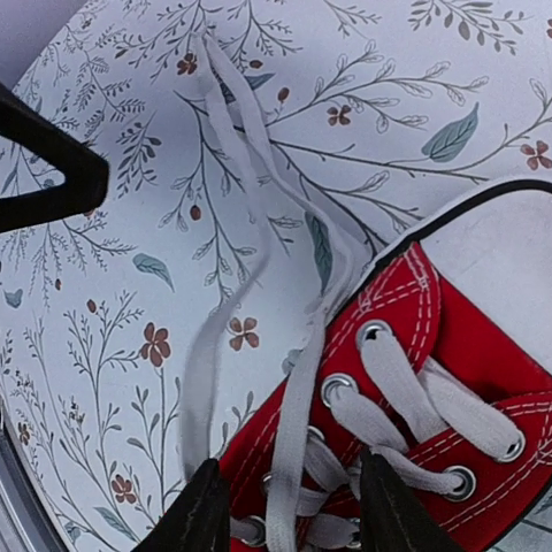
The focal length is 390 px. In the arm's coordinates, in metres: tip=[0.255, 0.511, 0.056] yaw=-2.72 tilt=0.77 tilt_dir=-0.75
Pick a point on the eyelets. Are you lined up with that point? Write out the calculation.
Eyelets: at (338, 390)
Spot straight below the gripper: (293, 474)
Error right in the picture ≈ 0.012 m
Error up in the picture ≈ 0.023 m
Picture right, in the arm's axes = (cos(yaw), sin(yaw)) = (cos(-2.72), sin(-2.72)) = (-0.912, -0.409)
Picture up, in the arm's axes = (-sin(yaw), cos(yaw)) = (0.409, -0.912)
Move = error right · picture right + error up · picture up = 0.012 · (-0.912, -0.409) + 0.023 · (0.409, -0.912) = (-0.002, -0.026) m
Goal = tip + move = (0.255, 0.511) + (-0.002, -0.026) = (0.253, 0.485) m
Distance to move = √((-0.002)² + (-0.026)²) = 0.026 m
Lined up (within 0.02 m)? 0.026 ≥ 0.02, so no
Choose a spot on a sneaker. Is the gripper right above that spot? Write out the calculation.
Sneaker: at (465, 338)
Spot straight below the gripper: (293, 474)
Error right in the picture ≈ 0.045 m
Error up in the picture ≈ 0.034 m
Picture right, in the arm's axes = (cos(yaw), sin(yaw)) = (cos(-2.72), sin(-2.72)) = (-0.912, -0.409)
Picture up, in the arm's axes = (-sin(yaw), cos(yaw)) = (0.409, -0.912)
Move = error right · picture right + error up · picture up = 0.045 · (-0.912, -0.409) + 0.034 · (0.409, -0.912) = (-0.027, -0.049) m
Goal = tip + move = (0.255, 0.511) + (-0.027, -0.049) = (0.228, 0.462) m
Distance to move = √((-0.027)² + (-0.049)²) = 0.056 m
Lined up (within 0.02 m)? 0.056 ≥ 0.02, so no
